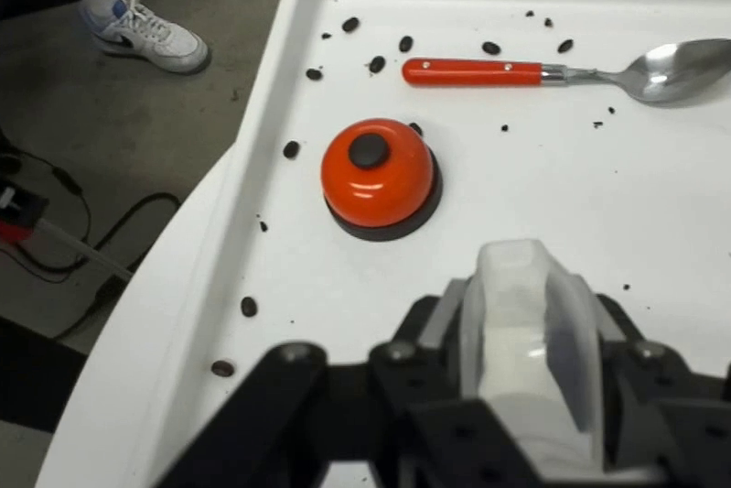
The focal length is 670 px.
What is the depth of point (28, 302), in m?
1.254
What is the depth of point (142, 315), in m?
0.397
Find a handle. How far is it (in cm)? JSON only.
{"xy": [425, 71], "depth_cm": 41.0}
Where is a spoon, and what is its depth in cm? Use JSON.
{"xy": [682, 67], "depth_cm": 36.8}
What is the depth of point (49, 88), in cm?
152.8
